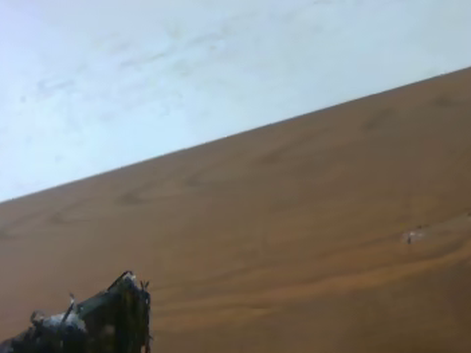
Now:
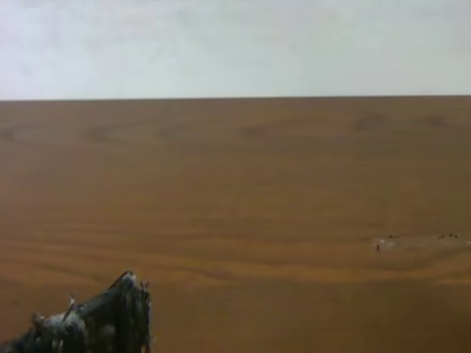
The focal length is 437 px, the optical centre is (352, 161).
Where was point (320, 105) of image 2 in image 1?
[328, 116]
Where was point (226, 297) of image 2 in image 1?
[272, 324]
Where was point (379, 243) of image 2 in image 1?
[408, 236]
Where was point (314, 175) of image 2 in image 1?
[335, 185]
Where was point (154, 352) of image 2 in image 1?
out of view
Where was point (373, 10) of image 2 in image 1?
[354, 10]
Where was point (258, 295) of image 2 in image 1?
[302, 315]
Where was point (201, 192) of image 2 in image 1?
[233, 229]
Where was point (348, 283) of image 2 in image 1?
[385, 283]
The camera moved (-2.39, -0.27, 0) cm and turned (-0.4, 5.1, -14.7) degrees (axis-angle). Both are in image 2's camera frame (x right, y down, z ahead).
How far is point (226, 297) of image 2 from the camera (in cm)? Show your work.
Same point in image 1: (272, 324)
Lens distortion: small
Corrected for the turn = (272, 324) rotated by (0.4, -5.1, 14.7) degrees = (192, 293)
Parallax in x = 192 − 226 = -34 px
Pixels from centre = 192 − 352 = -160 px
Depth = (focal length × move right − pixels from centre × move ahead) ÷ parallax = (437 × (-2.39) − (-160) × 0) ÷ (-34) = (-1044.43 − 0) ÷ (-34) = -1044.43 ÷ (-34) = 30.7 cm
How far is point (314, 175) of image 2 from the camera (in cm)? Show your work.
Same point in image 1: (335, 185)
Lens distortion: small
Corrected for the turn = (335, 185) rotated by (0.4, -5.1, 14.7) degrees = (291, 172)
Parallax in x = 291 − 314 = -23 px
Pixels from centre = 291 − 352 = -61 px
Depth = (focal length × move right − pixels from centre × move ahead) ÷ parallax = (437 × (-2.39) − (-61) × 0) ÷ (-23) = (-1044.43 − 0) ÷ (-23) = -1044.43 ÷ (-23) = 45.4 cm
